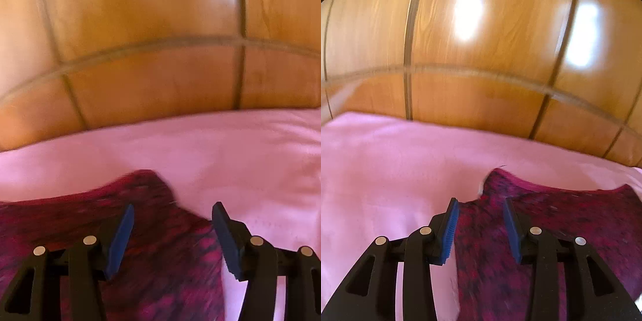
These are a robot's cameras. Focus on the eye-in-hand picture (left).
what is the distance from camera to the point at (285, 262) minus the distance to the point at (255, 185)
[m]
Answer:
-0.164 m
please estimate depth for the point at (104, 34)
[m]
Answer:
0.294 m
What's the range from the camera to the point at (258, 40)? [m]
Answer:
0.328 m
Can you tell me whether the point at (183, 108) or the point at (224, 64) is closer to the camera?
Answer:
the point at (224, 64)
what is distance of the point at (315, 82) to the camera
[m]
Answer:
0.386 m
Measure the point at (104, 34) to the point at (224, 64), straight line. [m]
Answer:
0.289 m
